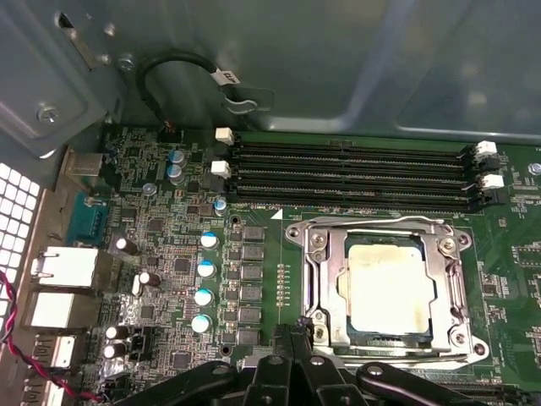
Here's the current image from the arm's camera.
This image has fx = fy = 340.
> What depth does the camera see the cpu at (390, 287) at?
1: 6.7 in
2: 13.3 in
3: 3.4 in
1
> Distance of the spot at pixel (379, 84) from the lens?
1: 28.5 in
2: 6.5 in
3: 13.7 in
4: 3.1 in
2
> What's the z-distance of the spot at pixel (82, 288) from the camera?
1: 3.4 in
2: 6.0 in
2
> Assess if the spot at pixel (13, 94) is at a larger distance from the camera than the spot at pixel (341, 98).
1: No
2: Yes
1
